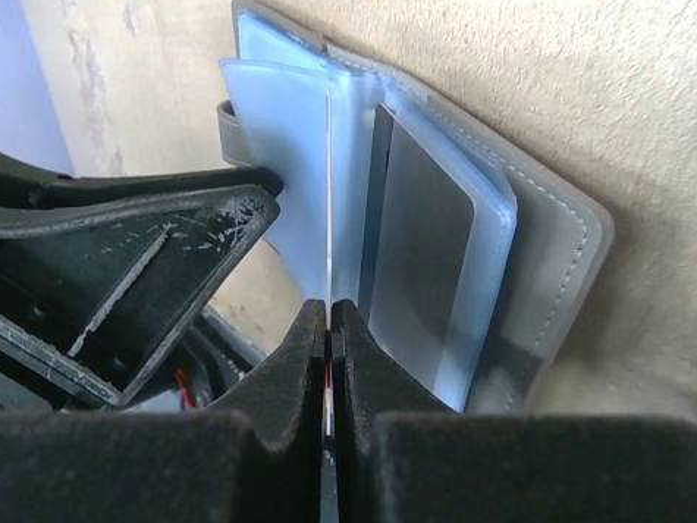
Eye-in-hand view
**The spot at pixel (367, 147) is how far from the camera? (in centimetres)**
16.4 cm.

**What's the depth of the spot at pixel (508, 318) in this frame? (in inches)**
5.0 in.

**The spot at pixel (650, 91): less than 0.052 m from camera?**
No.

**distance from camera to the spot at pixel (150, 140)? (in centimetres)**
36.1 cm.

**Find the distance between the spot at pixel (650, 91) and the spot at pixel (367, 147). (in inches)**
3.1 in.

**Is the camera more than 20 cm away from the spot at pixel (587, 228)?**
No.

